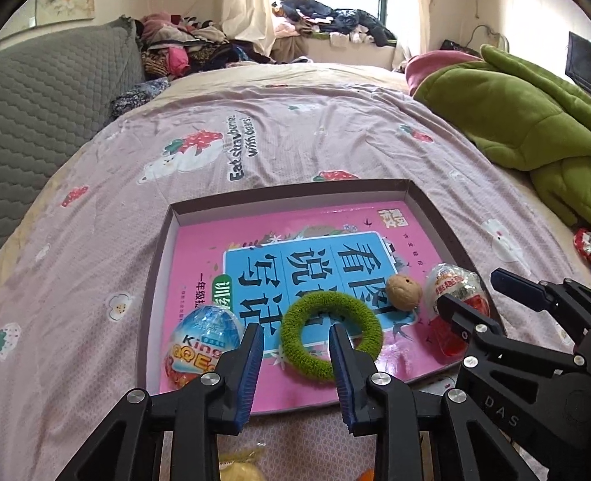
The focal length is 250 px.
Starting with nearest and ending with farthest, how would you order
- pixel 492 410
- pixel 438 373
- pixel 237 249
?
pixel 492 410
pixel 438 373
pixel 237 249

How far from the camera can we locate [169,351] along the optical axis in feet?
0.45

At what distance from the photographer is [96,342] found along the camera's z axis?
17.2cm

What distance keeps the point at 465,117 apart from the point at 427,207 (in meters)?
0.48

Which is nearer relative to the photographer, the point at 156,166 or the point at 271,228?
the point at 271,228

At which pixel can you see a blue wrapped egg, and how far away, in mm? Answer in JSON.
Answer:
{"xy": [202, 345], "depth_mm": 134}

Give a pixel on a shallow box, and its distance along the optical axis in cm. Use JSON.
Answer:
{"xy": [161, 266], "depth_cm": 22.4}

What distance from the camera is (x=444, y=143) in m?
0.45

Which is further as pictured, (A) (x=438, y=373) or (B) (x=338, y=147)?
(B) (x=338, y=147)

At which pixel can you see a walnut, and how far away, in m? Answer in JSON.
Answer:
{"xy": [403, 291], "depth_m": 0.189}

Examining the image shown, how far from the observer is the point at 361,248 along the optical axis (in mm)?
255

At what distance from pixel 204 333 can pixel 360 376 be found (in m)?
0.10

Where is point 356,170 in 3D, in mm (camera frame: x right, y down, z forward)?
(90, -106, 363)

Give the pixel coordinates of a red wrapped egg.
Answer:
(459, 295)

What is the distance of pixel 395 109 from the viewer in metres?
0.56

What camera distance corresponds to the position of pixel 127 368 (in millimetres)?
165

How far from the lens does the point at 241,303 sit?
8.43 inches

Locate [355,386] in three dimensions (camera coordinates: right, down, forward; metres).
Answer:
(0.020, 0.048, 0.073)

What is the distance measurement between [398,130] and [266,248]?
0.39m

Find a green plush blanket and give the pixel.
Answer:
[528, 119]

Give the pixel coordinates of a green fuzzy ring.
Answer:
(298, 347)

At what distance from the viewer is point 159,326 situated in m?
0.19

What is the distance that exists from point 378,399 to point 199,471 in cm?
5.8
